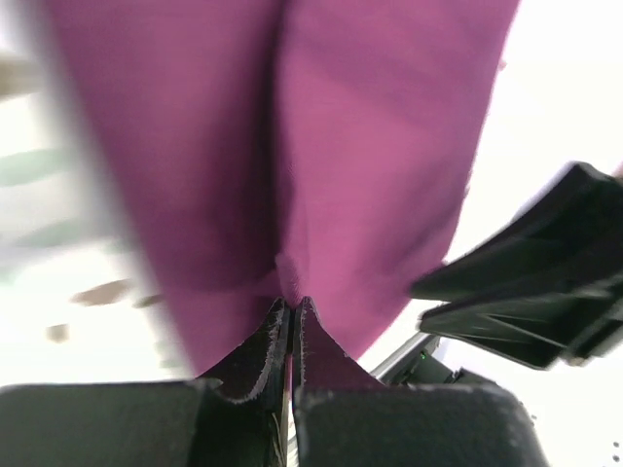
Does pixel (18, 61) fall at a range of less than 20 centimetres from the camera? Yes
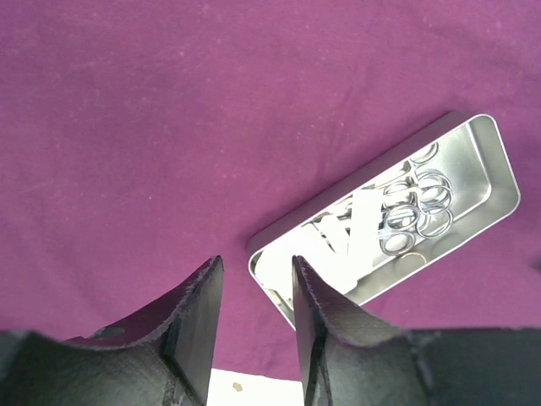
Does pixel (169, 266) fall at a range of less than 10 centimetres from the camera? No
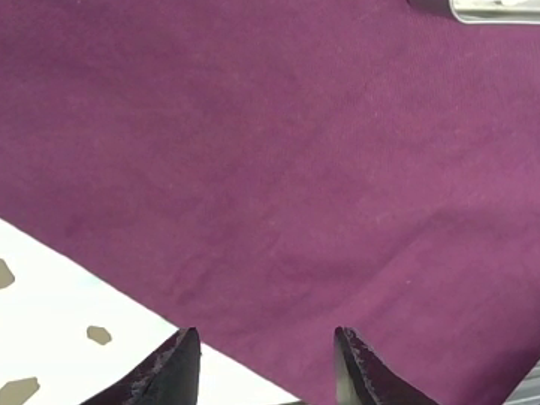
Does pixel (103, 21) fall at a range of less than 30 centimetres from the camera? Yes
